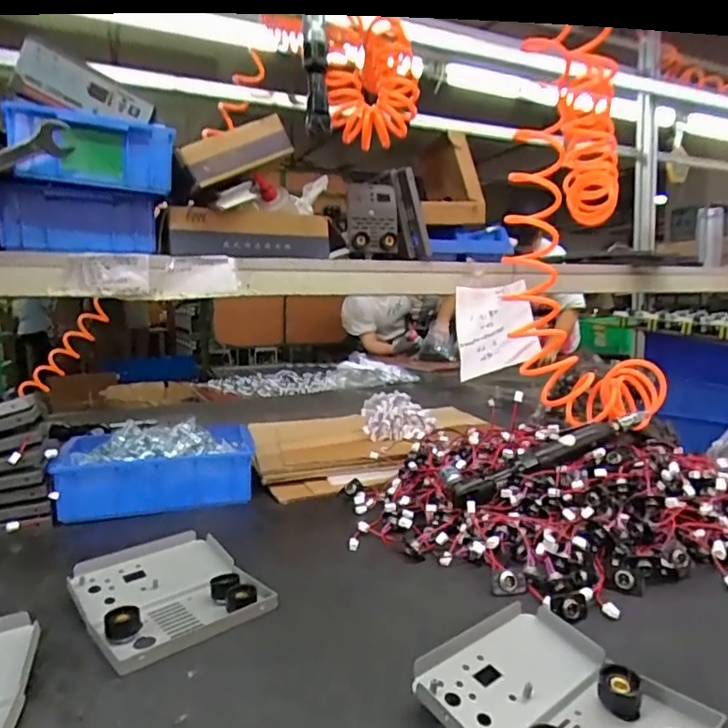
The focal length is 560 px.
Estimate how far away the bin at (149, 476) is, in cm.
91.0
